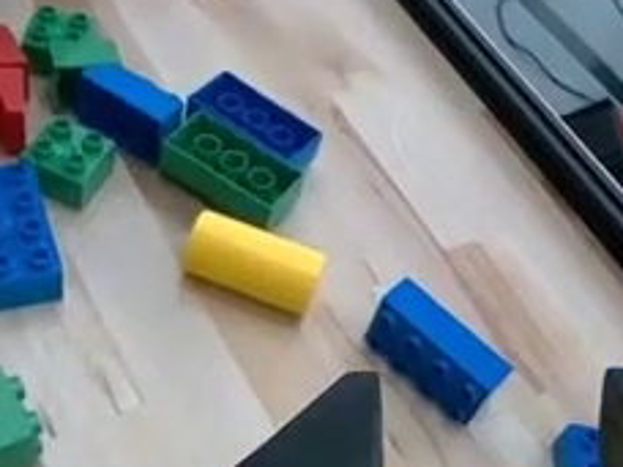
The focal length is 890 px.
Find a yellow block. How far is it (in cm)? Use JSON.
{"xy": [252, 260], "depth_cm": 39.7}
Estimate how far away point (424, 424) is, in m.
0.400
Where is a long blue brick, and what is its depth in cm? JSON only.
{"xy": [427, 342], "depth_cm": 39.2}
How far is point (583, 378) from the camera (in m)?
0.445
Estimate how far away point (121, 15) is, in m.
0.511
